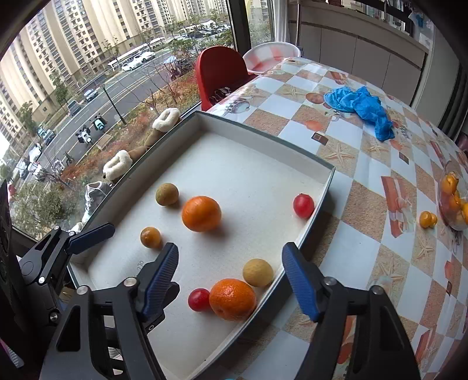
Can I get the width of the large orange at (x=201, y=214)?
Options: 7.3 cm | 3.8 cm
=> 3.8 cm
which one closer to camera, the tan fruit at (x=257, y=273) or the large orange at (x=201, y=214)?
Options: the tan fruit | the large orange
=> the tan fruit
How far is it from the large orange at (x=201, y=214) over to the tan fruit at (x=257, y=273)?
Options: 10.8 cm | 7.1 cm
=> 7.1 cm
